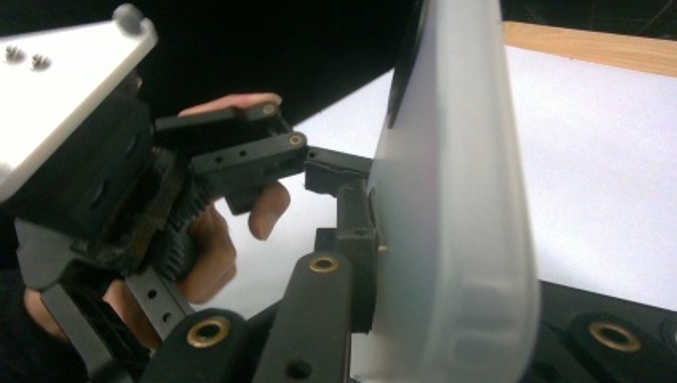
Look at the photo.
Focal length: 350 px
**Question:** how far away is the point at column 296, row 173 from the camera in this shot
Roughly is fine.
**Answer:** 16cm.

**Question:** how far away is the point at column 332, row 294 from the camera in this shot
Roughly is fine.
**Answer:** 6cm.

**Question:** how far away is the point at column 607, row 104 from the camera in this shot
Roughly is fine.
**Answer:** 32cm.

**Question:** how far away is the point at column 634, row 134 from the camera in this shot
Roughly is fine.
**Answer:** 28cm.

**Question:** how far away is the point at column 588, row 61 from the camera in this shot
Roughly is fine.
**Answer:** 37cm.

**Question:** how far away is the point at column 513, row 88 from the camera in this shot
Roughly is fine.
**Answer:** 39cm.

